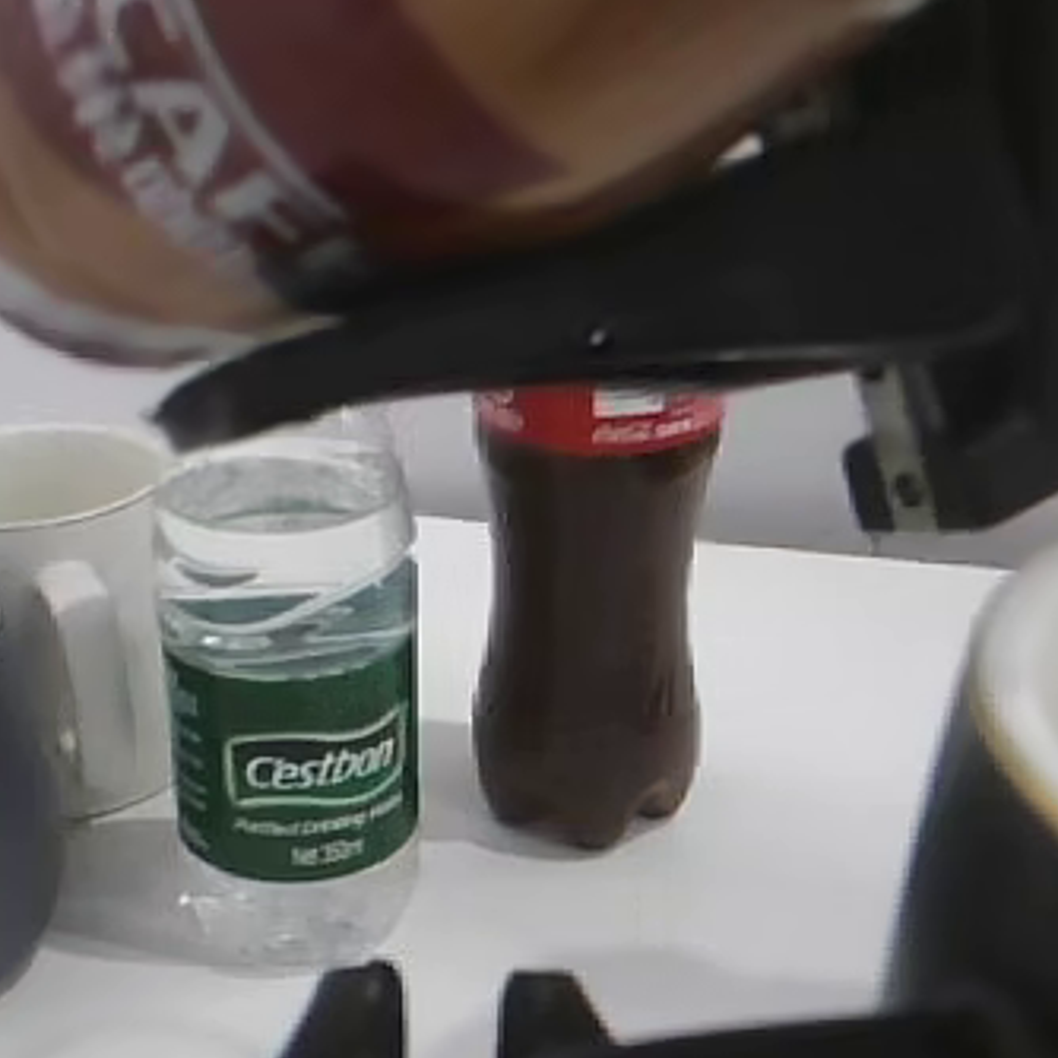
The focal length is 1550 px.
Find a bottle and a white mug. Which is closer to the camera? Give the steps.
Bottle: at (597, 470), depth ≈ 37.3 cm
White mug: at (7, 495), depth ≈ 44.6 cm
Depths: 37.3 < 44.6
Closer to the camera: bottle
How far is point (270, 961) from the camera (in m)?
0.37
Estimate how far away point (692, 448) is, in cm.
37.7
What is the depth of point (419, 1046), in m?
0.35
